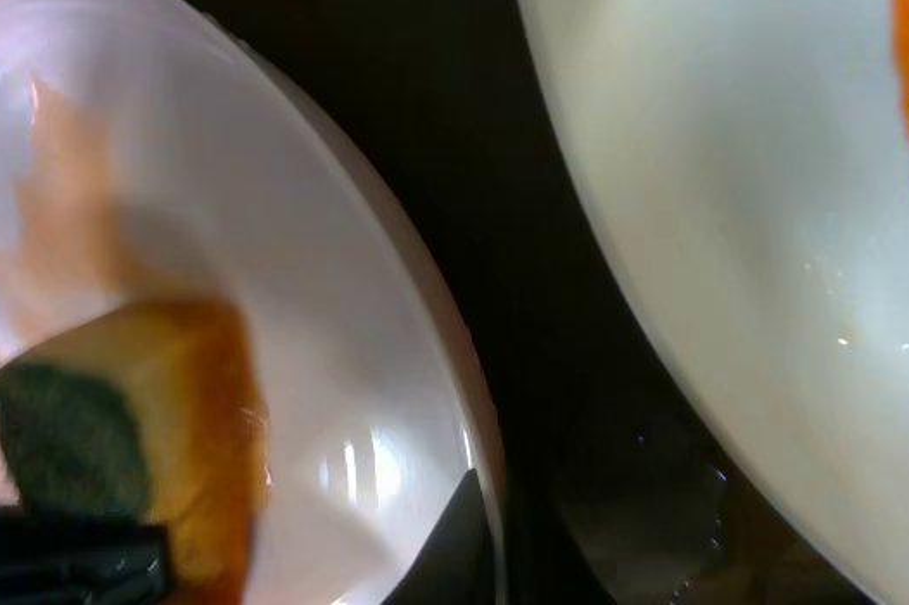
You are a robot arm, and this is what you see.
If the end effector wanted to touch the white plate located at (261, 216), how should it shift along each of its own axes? Left: 1.7 inches, then up: 1.6 inches, then forward: 1.0 inches
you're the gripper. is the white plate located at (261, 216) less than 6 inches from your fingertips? Yep
